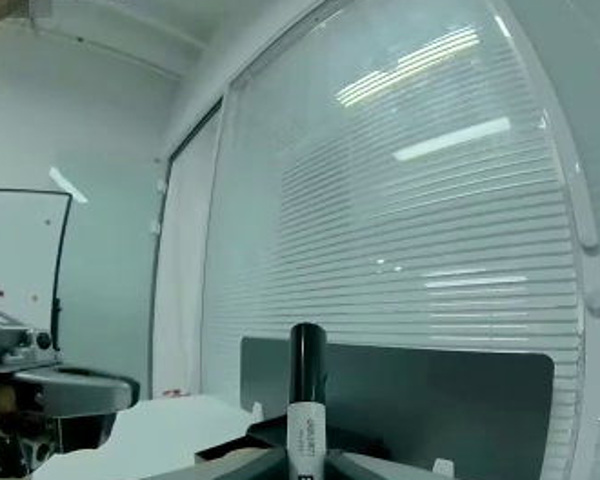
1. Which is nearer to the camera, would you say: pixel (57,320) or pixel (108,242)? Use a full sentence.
In this photo, of pixel (57,320) and pixel (108,242), the one closer to the camera is pixel (57,320).
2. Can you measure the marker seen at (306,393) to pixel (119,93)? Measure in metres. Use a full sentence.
Measured point to point, the marker seen at (306,393) and pixel (119,93) are 2.75 metres apart.
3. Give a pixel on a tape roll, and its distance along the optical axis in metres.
I don't see the tape roll anywhere in the frame.
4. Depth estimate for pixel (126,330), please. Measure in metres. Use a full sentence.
The distance between the camera and pixel (126,330) comes out to 1.64 metres.
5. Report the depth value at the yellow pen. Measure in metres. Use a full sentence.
I don't see a yellow pen.
